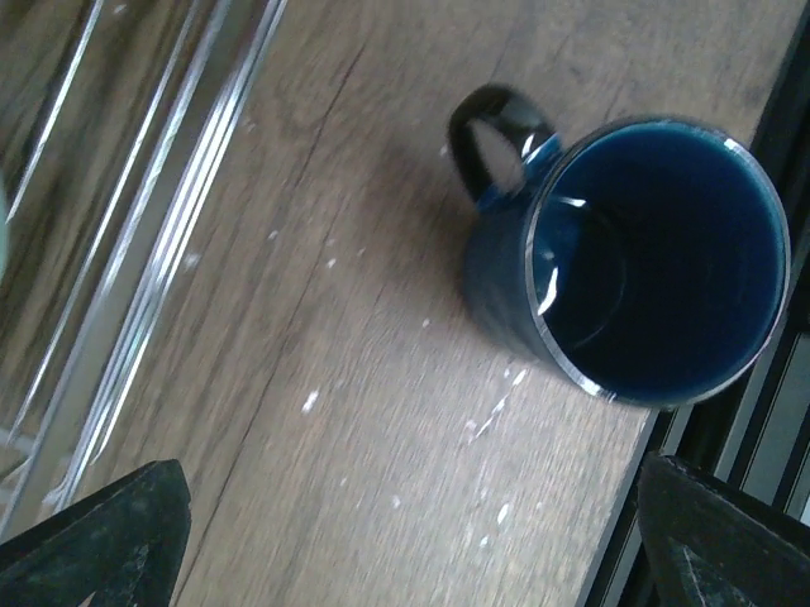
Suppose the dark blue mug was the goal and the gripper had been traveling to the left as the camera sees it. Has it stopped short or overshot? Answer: overshot
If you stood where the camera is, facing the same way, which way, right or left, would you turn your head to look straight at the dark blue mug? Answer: right
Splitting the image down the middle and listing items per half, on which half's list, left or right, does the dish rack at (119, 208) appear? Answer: left
